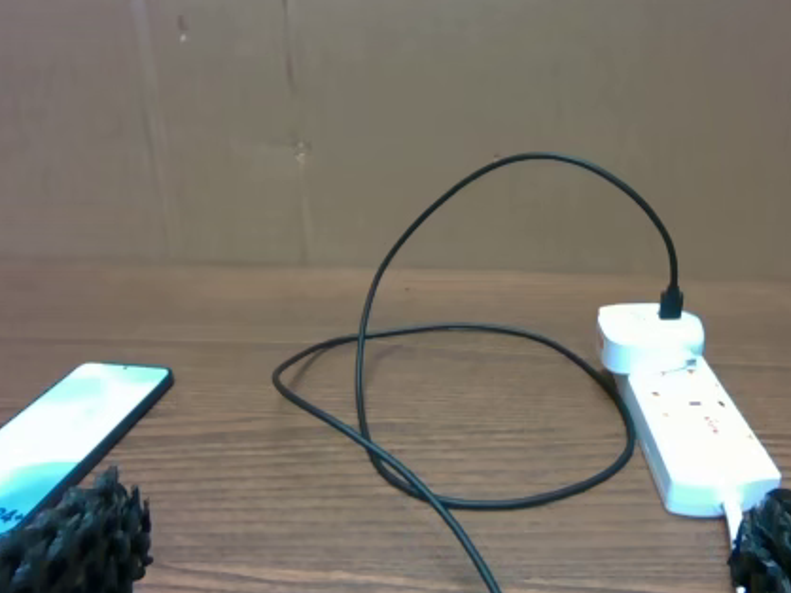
Question: fingertips to the phone, forward component along the approach axis only in meters? Just the number.
Answer: 0.218

Question: Checking alignment with the phone: does the arm go left or right?
Answer: left

